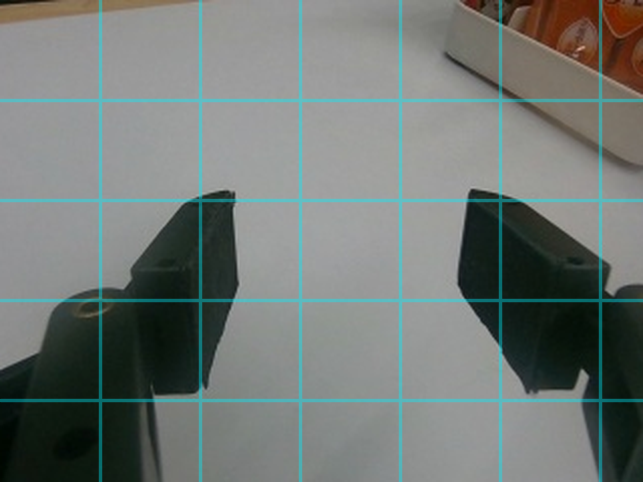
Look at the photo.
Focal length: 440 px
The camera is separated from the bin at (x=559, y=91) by 351 millimeters.
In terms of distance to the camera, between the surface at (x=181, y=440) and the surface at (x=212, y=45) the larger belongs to the surface at (x=212, y=45).
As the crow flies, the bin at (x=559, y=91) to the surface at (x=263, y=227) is 278 millimeters.
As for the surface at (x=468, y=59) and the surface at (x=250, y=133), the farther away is the surface at (x=468, y=59).
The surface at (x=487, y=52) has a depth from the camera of 384 millimeters.
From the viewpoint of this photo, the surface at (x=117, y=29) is 344 millimeters away.
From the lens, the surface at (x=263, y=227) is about 233 millimeters away.
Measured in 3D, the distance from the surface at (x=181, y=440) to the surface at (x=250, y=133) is 192 millimeters.
